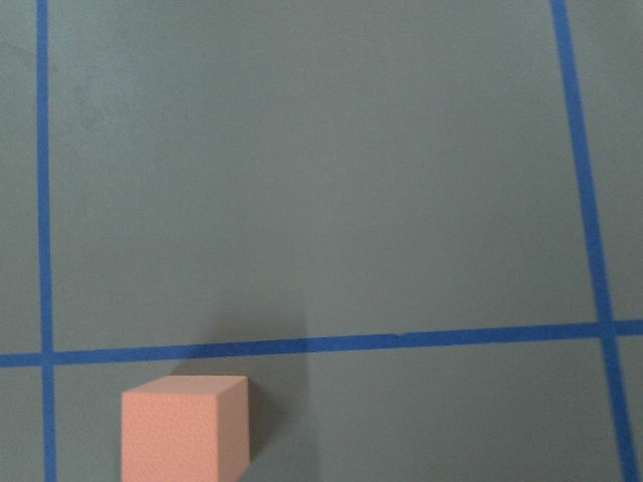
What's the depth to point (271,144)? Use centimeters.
35.0 cm

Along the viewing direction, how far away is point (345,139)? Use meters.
0.343 m

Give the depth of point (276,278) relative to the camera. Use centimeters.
34.1 cm

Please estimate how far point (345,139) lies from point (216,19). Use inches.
5.6 in

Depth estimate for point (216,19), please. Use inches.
14.3 in

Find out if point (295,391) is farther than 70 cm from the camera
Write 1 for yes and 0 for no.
0

